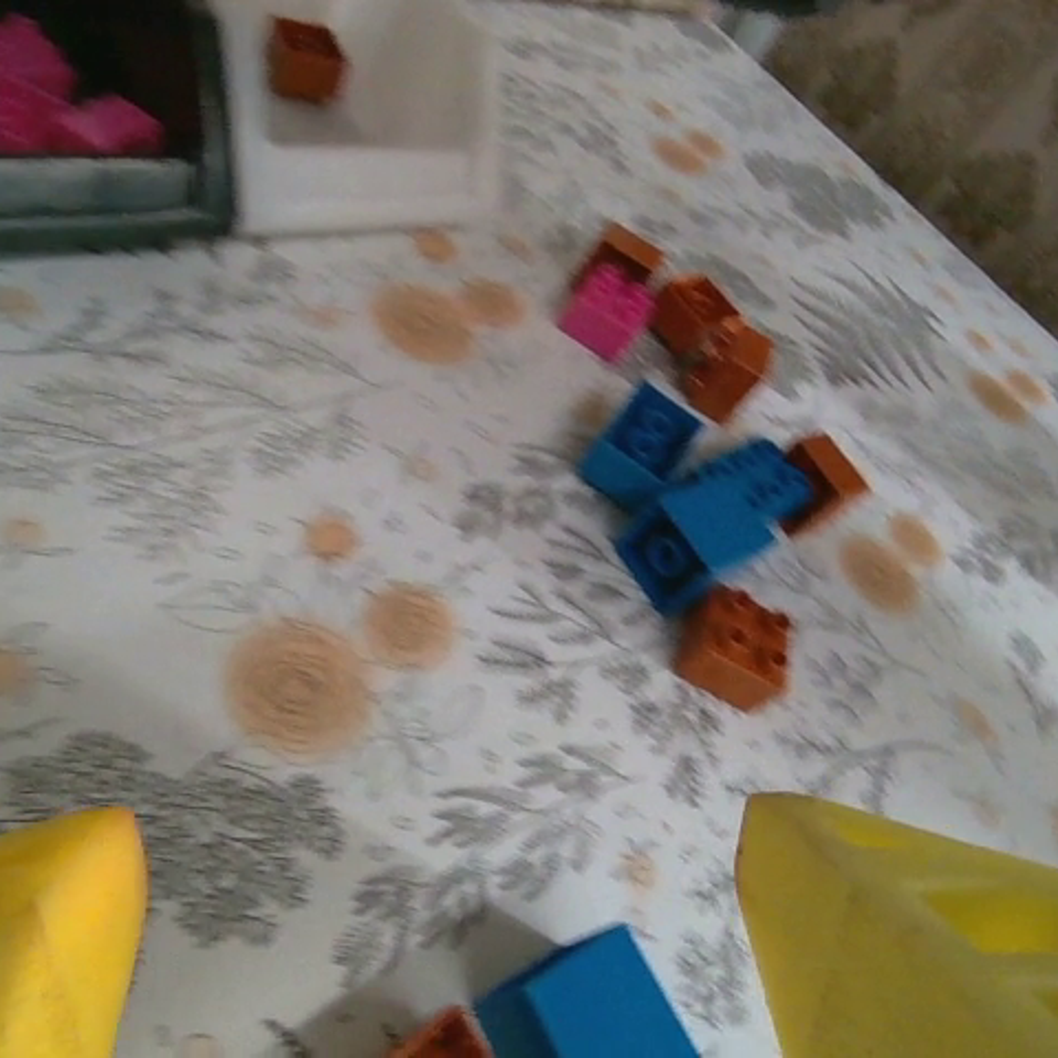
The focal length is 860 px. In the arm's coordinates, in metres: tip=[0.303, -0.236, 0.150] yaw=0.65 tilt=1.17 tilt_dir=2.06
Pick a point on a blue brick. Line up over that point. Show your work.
Blue brick: pixel (594, 1003)
Where the gripper would land: (236, 1039)
Error right in the picture ≈ 0.073 m
Error up in the picture ≈ 0.006 m
Picture right, in the arm's axes = (cos(yaw), sin(yaw)) = (cos(0.65), sin(0.65)) = (0.796, 0.605)
Picture up, in the arm's axes = (-sin(yaw), cos(yaw)) = (-0.605, 0.796)
Move = error right * picture right + error up * picture up = 0.073 * (0.796, 0.605) + 0.006 * (-0.605, 0.796) = (0.054, 0.049) m
Goal = tip + move = (0.303, -0.236) + (0.054, 0.049) = (0.357, -0.187) m
Length of the move = sqrt(0.054^2 + 0.049^2) = 0.073 m
Lined up before the move (within 0.02 m)? 0.073 >= 0.02, so no
